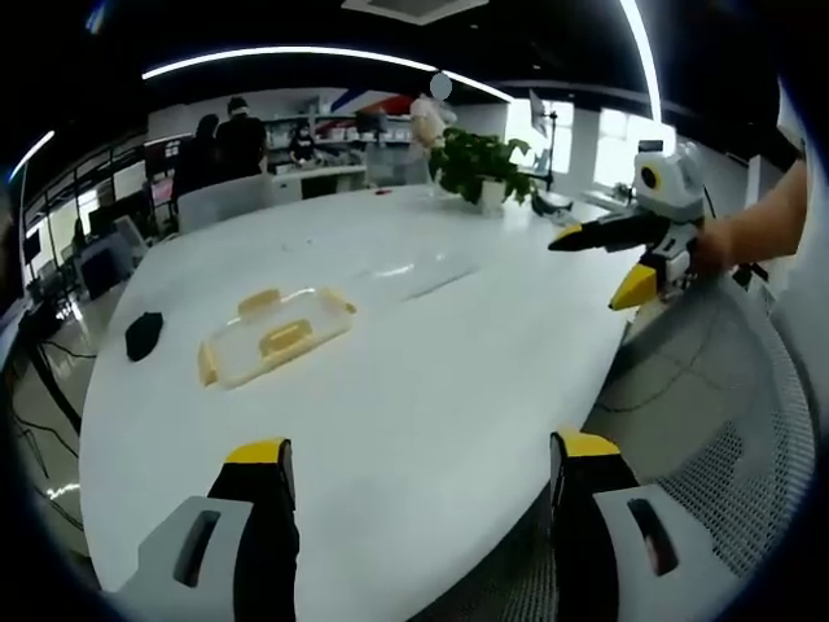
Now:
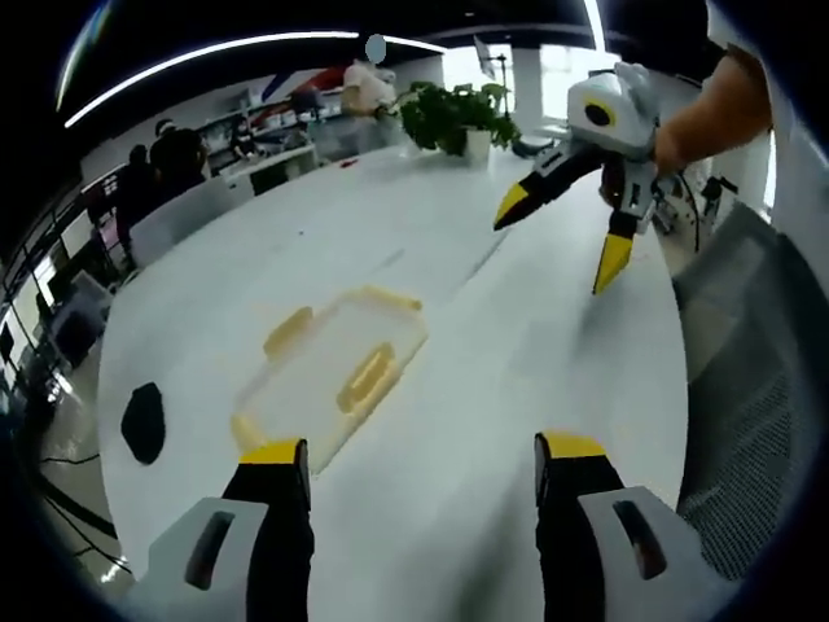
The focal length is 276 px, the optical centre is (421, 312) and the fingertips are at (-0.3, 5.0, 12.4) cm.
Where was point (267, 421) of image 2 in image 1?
[219, 352]
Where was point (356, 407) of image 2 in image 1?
[272, 355]
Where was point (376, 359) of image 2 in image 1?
[294, 328]
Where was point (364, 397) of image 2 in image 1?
[280, 350]
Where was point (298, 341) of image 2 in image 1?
[263, 311]
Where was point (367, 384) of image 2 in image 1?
[283, 341]
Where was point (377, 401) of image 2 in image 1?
[291, 357]
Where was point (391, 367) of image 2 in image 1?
[307, 338]
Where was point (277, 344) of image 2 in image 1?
[248, 308]
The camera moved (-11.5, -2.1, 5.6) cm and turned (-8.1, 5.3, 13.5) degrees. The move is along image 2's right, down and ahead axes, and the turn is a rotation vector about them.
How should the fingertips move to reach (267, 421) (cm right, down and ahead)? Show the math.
Same point in image 1: (219, 352)
Lens distortion: too large to triangulate
Estimated depth: about 18.5 cm
Right of the camera: about -12.5 cm
Down from the camera: about 8.9 cm
From the fingertips = (right, down, depth) - fingertips = (-12.5, 8.9, 18.5) - (-0.3, 5.0, 12.4) = (-12.2, 3.9, 6.1) cm
Would the fingertips close on that exact spot? no
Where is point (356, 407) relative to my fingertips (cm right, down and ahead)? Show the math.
Same point in image 1: (272, 355)
Lens distortion: too large to triangulate
Estimated depth: about 17.6 cm
Right of the camera: about -4.4 cm
Down from the camera: about 6.5 cm
From the fingertips = (right, down, depth) - fingertips = (-4.4, 6.5, 17.6) - (-0.3, 5.0, 12.4) = (-4.1, 1.5, 5.2) cm
Would the fingertips close on that exact spot? no
